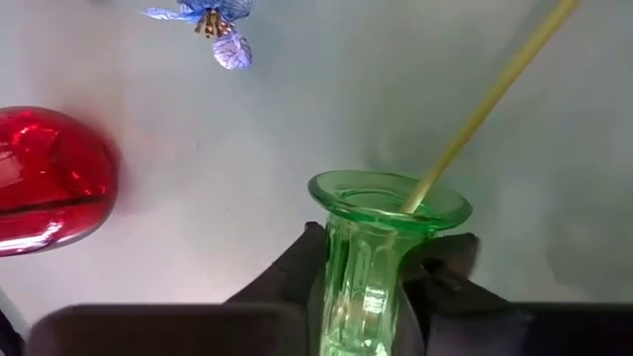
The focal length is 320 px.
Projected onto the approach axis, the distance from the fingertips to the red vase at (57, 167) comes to 3.6cm.
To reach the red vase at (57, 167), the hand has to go left.
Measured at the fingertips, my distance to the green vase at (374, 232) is 2.6cm.
